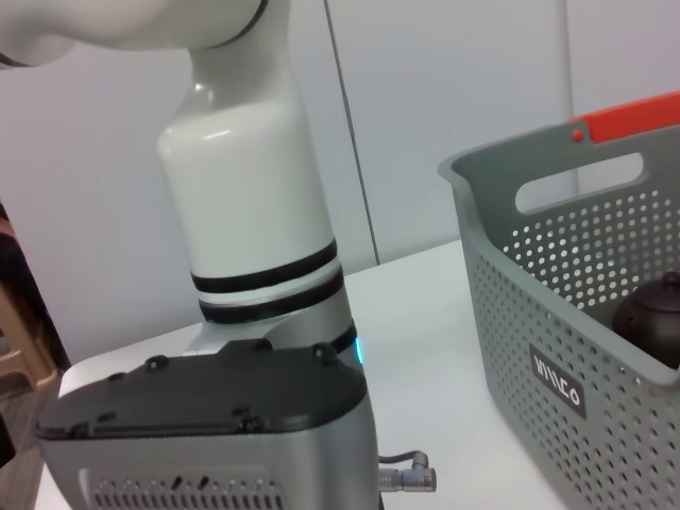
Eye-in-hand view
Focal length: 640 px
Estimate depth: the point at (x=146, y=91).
Roughly 0.681 m
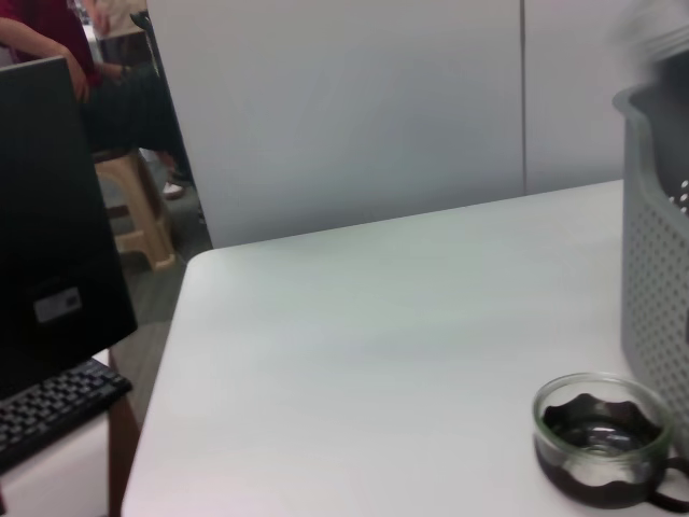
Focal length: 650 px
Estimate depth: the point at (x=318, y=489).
Roughly 0.418 m
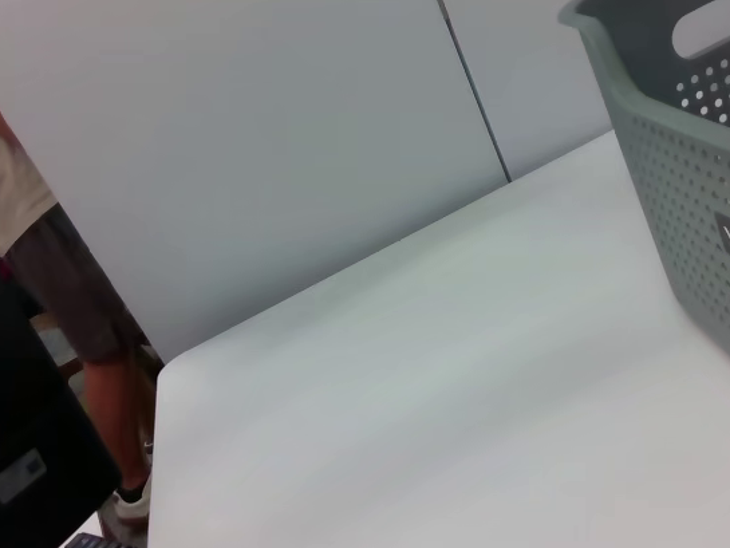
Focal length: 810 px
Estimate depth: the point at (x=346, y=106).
Roughly 0.751 m
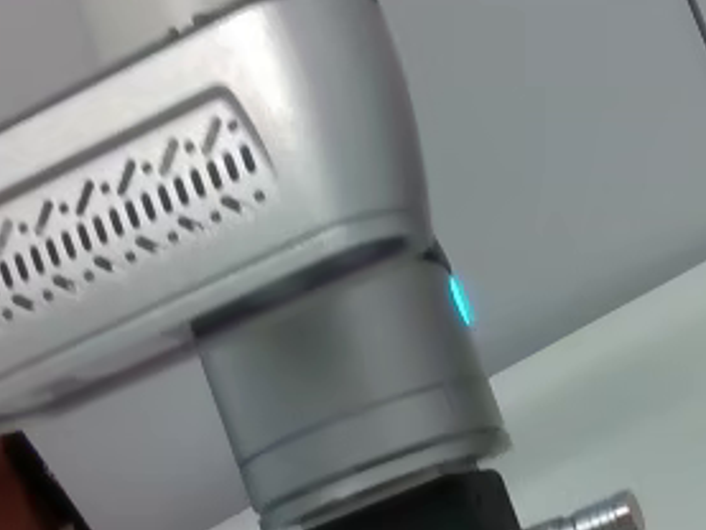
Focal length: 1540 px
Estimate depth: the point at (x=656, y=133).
Roughly 0.772 m
